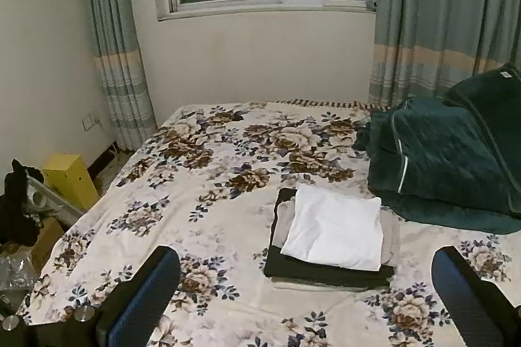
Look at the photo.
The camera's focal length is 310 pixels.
From the lens, the plain white fabric garment at pixel 336,228 is about 0.705 m away.
The estimated width of the plain white fabric garment at pixel 336,228 is 0.216 m.
